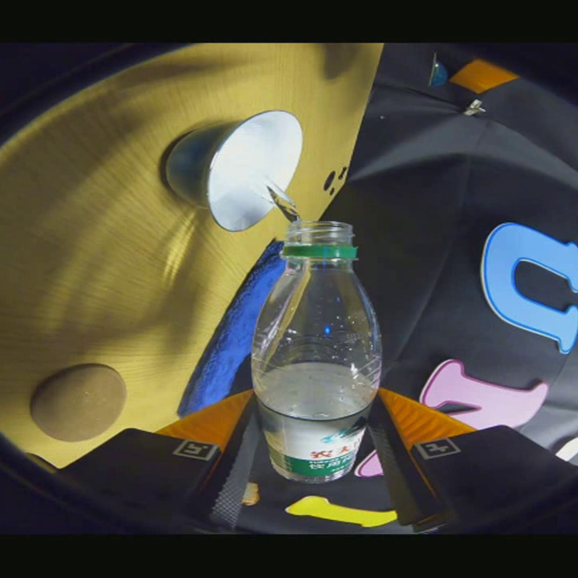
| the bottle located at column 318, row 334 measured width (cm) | 5.8 |
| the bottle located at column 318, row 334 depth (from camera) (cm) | 10.5 |
